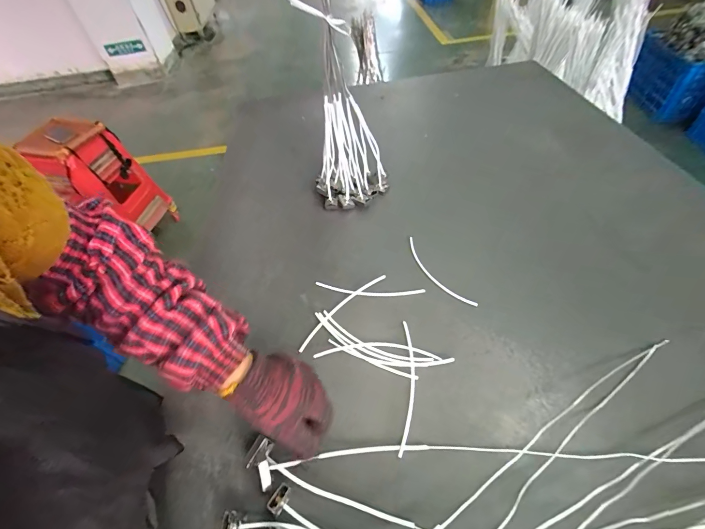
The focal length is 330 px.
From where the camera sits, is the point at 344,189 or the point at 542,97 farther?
the point at 542,97

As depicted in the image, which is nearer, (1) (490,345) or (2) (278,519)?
(2) (278,519)

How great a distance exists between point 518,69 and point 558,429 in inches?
47.62

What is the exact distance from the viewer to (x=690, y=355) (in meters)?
0.467

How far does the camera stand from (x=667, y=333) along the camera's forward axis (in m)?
0.483

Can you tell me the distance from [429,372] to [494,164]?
2.567ft

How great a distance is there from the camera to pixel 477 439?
16.02 inches

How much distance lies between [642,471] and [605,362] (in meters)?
0.133

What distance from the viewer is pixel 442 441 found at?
1.338 feet

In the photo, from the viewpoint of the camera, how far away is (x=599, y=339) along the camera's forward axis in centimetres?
48.2

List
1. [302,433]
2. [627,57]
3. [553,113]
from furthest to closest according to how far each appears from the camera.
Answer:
[627,57] → [553,113] → [302,433]

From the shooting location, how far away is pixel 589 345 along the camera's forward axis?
47.8cm

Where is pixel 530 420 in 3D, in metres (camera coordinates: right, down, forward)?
(0.223, 0.197, 0.415)

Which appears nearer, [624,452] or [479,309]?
[624,452]

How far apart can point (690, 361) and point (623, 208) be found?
1.492 feet

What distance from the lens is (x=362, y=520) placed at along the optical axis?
14.47 inches

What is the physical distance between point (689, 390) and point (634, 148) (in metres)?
0.607

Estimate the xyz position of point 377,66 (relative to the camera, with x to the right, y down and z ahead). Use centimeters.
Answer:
(14.6, -115.7, 193.2)

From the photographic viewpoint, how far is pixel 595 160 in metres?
0.839

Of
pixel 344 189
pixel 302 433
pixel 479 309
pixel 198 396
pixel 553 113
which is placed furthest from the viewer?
pixel 553 113

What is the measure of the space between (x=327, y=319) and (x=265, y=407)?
0.216 meters

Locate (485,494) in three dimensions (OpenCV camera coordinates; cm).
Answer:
(14.8, 25.7, 36.8)

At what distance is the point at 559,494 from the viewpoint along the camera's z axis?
1.194 feet
